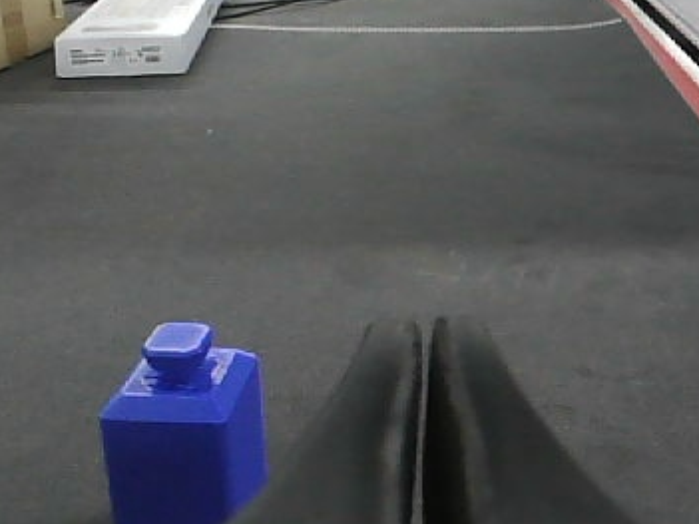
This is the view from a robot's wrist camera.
How far from the camera would you say point (x=299, y=279) is? A rough figure will do.
Answer: 61cm.
How far from the camera would you say point (x=112, y=491) is? A rough figure will do.
Answer: 36cm.
How far from the camera would you say point (x=696, y=489) is? A rough figure will do.
Answer: 41cm.
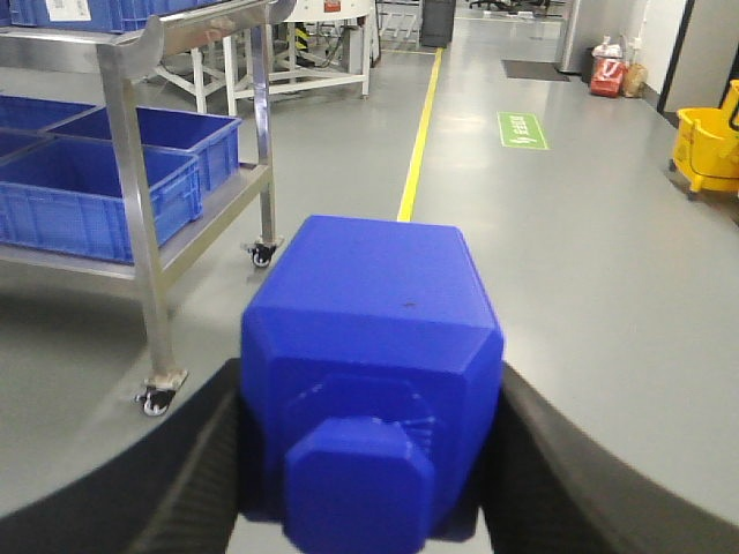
How far from the camera would you say point (x=612, y=217) is? A rough figure will do.
Answer: 261cm.
How far from the camera would you say point (x=566, y=171) is? A rough figure will do.
Answer: 308cm.
How far from the camera would you say point (x=699, y=328) is? A rough figure will do.
Answer: 190cm.
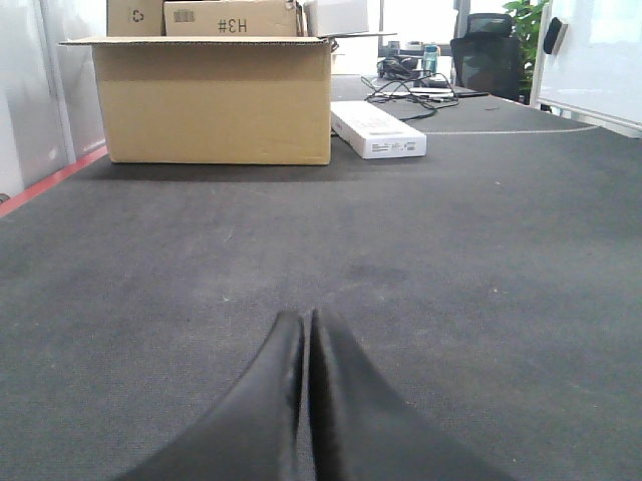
How far from the camera would you say point (x=288, y=308) is? A rough figure will do.
Answer: 48cm.
How far from the camera would you say point (x=559, y=34) is? A rough figure will do.
Answer: 162cm.
How far from the camera would you say point (x=366, y=453) is? A rough figure will do.
Answer: 6cm.
